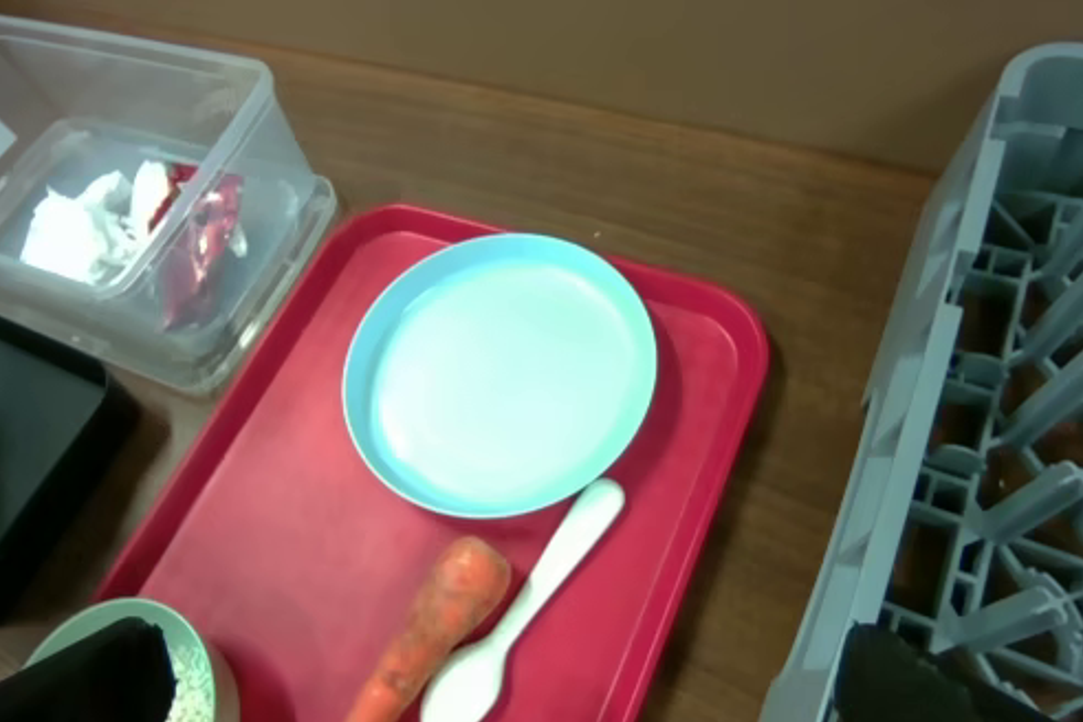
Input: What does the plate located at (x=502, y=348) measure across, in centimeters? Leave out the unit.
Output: 18.4
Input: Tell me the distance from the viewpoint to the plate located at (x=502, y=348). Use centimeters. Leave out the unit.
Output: 43.5
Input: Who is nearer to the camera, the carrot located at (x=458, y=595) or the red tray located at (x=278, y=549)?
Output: carrot
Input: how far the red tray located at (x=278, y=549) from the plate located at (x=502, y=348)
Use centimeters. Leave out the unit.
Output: 17.6
